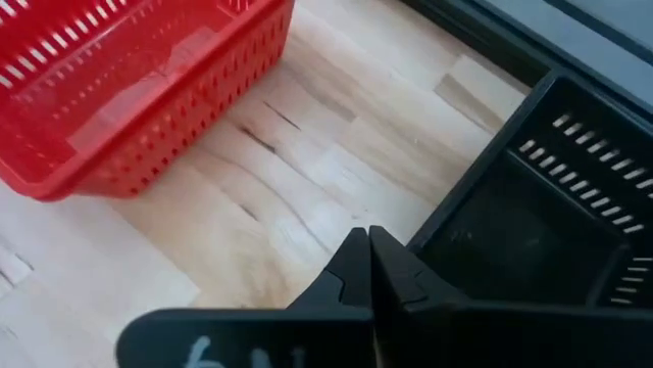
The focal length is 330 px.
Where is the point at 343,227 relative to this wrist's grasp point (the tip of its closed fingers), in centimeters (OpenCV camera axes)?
(-0.4, 0.3, 7.4)

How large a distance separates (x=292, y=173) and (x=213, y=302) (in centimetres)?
7.9

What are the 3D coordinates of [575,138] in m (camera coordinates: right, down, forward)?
(0.124, -0.025, 0.167)

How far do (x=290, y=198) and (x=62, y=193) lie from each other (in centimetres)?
10.0

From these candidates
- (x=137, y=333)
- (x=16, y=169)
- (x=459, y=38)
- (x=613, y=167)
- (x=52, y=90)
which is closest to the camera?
(x=137, y=333)

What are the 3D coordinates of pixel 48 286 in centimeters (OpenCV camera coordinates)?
(-14.0, 4.9, 16.3)

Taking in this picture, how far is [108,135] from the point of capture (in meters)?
0.124

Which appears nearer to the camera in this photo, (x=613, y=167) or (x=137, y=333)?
(x=137, y=333)

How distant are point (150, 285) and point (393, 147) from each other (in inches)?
5.98

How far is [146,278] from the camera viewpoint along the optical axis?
0.549 feet

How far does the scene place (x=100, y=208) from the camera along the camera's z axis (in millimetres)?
177

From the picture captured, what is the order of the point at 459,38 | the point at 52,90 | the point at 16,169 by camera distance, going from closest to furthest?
the point at 16,169, the point at 52,90, the point at 459,38

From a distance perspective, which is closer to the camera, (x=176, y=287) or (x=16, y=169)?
(x=16, y=169)

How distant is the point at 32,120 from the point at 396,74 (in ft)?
0.694

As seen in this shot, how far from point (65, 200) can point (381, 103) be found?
187 millimetres

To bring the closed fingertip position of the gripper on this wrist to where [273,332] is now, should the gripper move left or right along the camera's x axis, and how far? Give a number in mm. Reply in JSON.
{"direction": "left", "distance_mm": 17}

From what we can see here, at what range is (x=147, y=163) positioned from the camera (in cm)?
16.1

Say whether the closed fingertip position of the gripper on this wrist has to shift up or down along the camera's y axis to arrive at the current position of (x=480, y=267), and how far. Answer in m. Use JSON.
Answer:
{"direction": "down", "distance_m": 0.024}

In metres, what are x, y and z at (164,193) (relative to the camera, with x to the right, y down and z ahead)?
(-0.092, 0.003, 0.182)

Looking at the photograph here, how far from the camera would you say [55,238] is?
170mm

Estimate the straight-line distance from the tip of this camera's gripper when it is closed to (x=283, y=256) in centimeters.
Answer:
7.8

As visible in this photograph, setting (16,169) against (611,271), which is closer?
(16,169)

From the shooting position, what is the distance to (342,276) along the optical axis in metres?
0.071

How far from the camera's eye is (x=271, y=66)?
0.692 ft

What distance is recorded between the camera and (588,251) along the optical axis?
183 mm

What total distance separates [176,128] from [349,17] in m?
0.143

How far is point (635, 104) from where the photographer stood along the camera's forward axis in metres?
0.202
